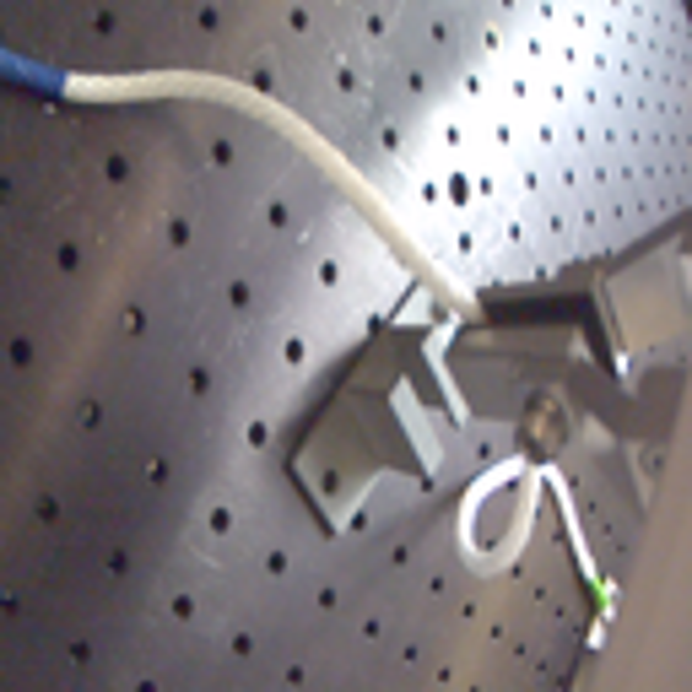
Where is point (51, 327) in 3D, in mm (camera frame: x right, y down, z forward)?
(-86, -5, 148)

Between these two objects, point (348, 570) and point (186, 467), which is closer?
point (186, 467)

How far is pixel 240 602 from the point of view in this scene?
185 mm

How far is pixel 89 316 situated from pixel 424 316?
0.415 feet

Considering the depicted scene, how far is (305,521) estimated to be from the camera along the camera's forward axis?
19.9cm

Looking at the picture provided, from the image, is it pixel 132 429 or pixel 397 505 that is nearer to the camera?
pixel 132 429

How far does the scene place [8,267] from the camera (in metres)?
0.14

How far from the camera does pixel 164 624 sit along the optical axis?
0.554 ft

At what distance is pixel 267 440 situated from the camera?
19.0cm

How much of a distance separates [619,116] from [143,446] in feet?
1.02

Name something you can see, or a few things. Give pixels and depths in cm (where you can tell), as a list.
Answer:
- cable (300, 127)
- fixture (386, 413): 18.9 cm

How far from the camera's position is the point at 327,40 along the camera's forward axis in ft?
0.65

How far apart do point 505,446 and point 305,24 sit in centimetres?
16.6

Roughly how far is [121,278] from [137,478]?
4.6 centimetres

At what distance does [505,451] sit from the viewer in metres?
0.26

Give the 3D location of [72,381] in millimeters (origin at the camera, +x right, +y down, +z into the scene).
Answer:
(-81, 7, 152)

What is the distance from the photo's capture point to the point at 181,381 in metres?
0.17

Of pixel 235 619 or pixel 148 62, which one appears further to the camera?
pixel 235 619
